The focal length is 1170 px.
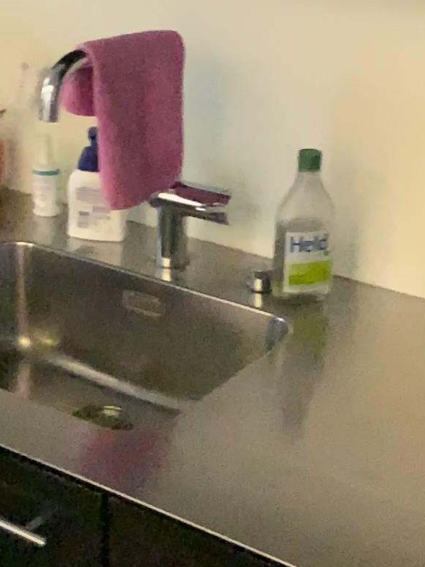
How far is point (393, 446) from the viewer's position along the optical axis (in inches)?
47.7

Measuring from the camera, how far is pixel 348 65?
4.95 feet

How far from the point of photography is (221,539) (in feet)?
3.48

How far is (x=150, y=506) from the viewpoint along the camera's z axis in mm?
1095

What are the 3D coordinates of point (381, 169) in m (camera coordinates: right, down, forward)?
(0.22, -0.15, 1.53)

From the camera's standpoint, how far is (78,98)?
1433 mm

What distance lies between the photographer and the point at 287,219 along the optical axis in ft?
4.97

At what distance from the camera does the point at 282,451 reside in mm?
1195

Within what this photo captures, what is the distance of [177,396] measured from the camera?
1574mm

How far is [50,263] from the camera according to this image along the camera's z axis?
1701 mm
